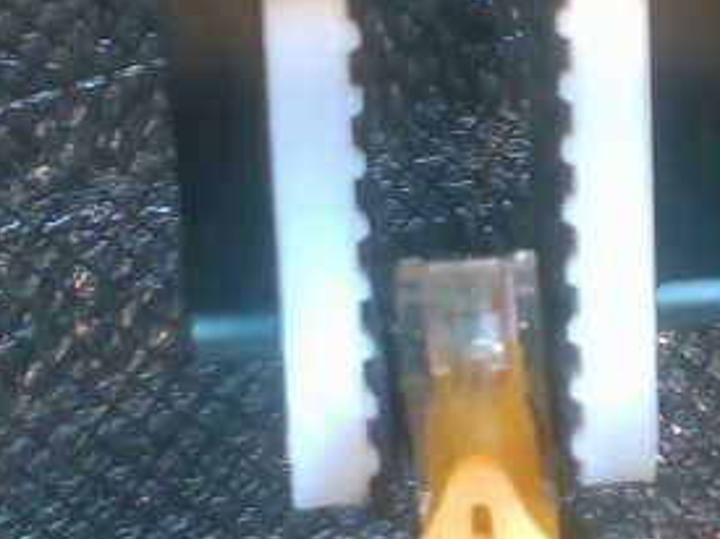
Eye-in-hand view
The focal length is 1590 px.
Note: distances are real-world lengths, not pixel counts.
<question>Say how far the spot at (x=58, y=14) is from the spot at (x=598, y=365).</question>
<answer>Approx. 34.7 cm</answer>
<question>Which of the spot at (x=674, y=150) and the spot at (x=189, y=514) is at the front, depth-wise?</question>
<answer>The spot at (x=674, y=150)</answer>
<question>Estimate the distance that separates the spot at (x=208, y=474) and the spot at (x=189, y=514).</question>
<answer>Approx. 1.1 cm</answer>
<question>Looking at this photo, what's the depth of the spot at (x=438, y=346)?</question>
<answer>Approx. 12.8 cm</answer>
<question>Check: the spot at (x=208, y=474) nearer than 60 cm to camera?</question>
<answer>Yes</answer>
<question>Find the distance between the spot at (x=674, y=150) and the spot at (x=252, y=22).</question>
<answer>Approx. 3.4 cm</answer>
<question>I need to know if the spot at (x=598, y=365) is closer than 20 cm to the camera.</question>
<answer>Yes</answer>
